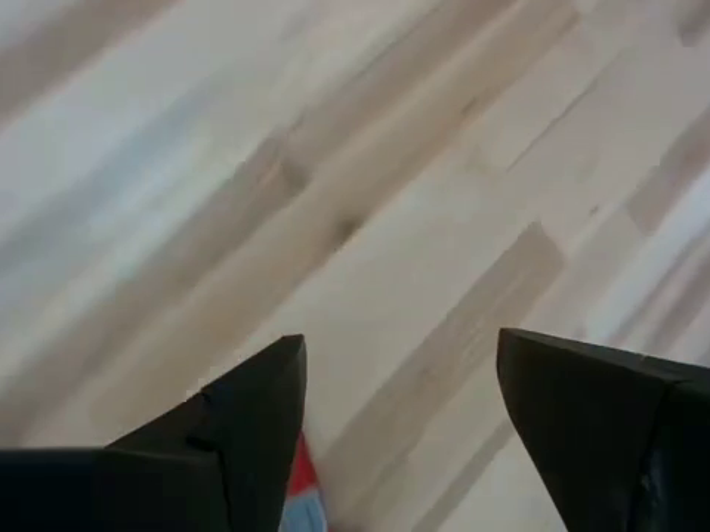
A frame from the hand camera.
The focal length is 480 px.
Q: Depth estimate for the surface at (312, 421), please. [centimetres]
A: 32.1 centimetres.
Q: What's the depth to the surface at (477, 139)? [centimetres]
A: 35.6 centimetres.
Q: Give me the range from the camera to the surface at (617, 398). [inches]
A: 2.6 inches.
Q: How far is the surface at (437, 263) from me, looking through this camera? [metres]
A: 0.353 metres.
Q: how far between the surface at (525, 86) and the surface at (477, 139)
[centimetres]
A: 6.0 centimetres.
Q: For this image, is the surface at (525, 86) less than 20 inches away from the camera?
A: Yes.
